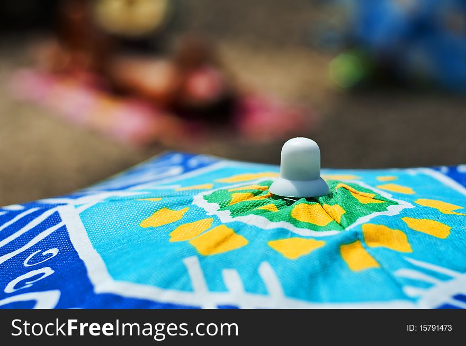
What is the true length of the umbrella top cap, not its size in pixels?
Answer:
It measures roughly 4 cm.
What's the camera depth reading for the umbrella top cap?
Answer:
I'd estimate 61 cm.
